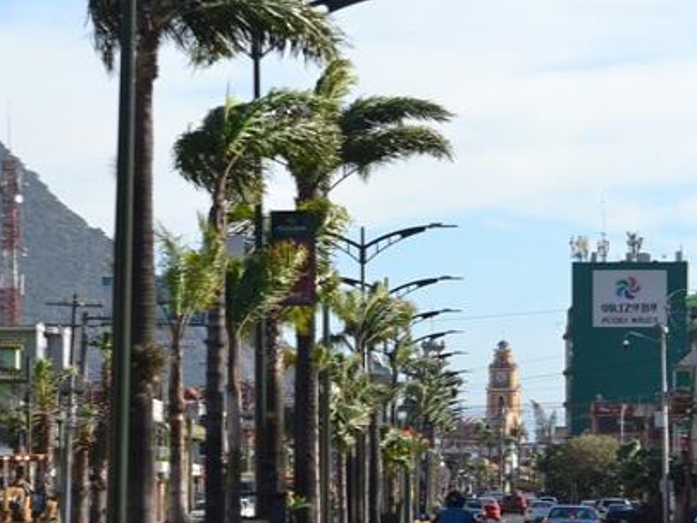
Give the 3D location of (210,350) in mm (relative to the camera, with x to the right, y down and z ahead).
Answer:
(-1846, 1188, 28663)

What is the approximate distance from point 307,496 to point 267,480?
917 centimetres

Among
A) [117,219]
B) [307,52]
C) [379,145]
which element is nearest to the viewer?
[117,219]

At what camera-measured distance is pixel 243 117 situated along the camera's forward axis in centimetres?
2685

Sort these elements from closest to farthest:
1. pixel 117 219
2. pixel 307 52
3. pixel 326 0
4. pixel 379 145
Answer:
1. pixel 117 219
2. pixel 307 52
3. pixel 326 0
4. pixel 379 145

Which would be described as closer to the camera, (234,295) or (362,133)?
(234,295)

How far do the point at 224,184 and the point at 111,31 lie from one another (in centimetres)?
278

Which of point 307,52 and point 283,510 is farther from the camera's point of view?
point 283,510

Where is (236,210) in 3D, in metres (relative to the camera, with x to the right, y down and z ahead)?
(-1.71, -0.78, 32.74)

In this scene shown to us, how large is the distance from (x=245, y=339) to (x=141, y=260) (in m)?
10.0

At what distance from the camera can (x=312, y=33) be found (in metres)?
25.5

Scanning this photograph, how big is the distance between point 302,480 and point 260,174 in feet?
59.4

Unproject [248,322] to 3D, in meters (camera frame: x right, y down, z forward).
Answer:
(-1.45, 0.89, 30.99)

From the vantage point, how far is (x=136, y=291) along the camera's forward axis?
2338 cm

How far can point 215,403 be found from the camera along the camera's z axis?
2875 centimetres

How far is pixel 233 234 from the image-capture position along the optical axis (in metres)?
35.2

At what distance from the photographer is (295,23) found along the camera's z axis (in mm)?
24978

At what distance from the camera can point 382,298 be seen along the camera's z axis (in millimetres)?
66544

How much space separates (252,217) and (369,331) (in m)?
34.2

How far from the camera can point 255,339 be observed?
117ft

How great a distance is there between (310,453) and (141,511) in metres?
24.5

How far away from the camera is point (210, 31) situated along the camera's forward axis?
84.0 ft

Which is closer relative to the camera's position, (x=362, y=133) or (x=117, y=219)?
(x=117, y=219)
